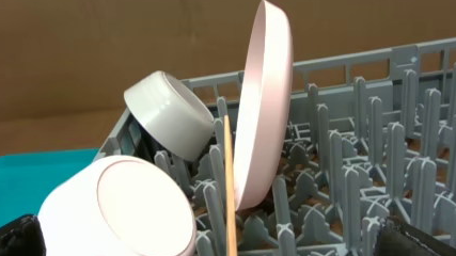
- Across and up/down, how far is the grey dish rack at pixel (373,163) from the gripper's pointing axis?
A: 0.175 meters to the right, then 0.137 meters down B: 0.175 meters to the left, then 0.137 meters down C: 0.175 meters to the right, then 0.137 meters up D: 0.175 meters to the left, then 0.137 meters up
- A
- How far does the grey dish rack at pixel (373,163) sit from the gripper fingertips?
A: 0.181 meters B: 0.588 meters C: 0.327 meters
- C
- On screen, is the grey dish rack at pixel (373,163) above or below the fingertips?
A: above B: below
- A
